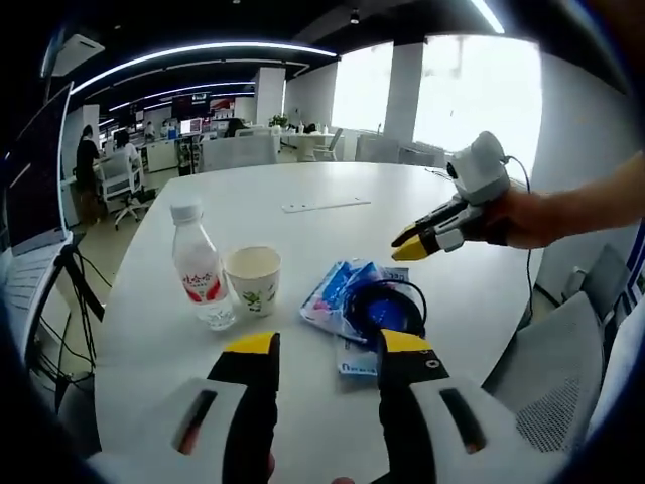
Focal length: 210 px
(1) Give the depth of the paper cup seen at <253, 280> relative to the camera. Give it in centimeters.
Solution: Looking through the camera, the paper cup seen at <253, 280> is about 23.0 centimetres away.
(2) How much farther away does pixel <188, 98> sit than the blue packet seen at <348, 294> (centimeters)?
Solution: The depth offset of pixel <188, 98> relative to the blue packet seen at <348, 294> is 179.1 centimetres.
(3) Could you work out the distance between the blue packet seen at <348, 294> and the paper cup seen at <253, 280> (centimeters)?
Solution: The straight-line distance between the blue packet seen at <348, 294> and the paper cup seen at <253, 280> is 13.3 centimetres.
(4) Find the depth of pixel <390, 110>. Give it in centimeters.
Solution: From where the picture was taken, pixel <390, 110> is about 276.0 centimetres away.
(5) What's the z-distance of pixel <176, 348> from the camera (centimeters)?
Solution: The depth of pixel <176, 348> is 19.8 centimetres.
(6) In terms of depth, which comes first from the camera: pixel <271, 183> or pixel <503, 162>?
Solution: Between pixel <271, 183> and pixel <503, 162>, the one more in the foreground is pixel <503, 162>.
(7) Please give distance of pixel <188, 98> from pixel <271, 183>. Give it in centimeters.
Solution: The vector from pixel <188, 98> to pixel <271, 183> has a length of 292.2 centimetres.
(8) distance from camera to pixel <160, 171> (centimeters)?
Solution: In camera coordinates, pixel <160, 171> has a depth of 372.6 centimetres.
